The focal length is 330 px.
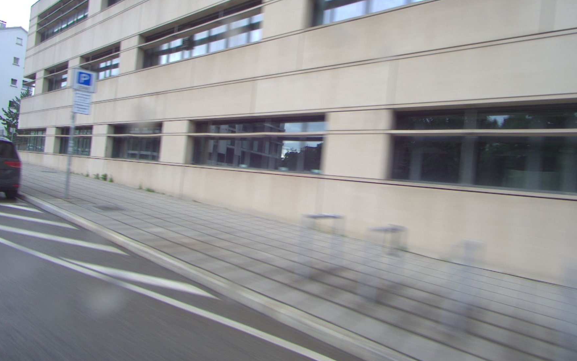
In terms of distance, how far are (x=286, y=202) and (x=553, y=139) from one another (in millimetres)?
6602

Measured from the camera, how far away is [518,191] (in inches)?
248

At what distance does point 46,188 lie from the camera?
39.4ft

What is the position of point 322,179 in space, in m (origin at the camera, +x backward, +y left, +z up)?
(-9.37, -1.00, 0.03)

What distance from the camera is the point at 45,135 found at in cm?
2369

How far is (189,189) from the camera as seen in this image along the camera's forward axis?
1287cm

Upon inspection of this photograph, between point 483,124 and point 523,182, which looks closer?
point 523,182

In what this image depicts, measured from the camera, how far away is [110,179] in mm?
16959

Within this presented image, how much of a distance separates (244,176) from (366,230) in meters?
4.67

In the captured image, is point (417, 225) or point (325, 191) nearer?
point (417, 225)

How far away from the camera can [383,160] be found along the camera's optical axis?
26.3 feet

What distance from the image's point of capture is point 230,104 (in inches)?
460

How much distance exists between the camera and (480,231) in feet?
21.7

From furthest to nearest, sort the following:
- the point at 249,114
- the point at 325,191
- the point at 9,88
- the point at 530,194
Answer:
the point at 9,88, the point at 249,114, the point at 325,191, the point at 530,194

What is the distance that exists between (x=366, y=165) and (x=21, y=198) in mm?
9742

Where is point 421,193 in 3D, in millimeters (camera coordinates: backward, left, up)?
(-7401, -3061, -299)

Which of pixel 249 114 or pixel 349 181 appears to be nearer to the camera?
pixel 349 181

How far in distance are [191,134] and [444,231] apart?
1007 centimetres

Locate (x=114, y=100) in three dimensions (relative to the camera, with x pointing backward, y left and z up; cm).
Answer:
(-1736, 907, 400)

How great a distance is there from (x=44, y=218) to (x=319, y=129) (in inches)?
284

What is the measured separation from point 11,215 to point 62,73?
19323mm

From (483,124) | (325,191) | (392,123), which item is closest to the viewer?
(483,124)

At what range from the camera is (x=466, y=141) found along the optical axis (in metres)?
7.50
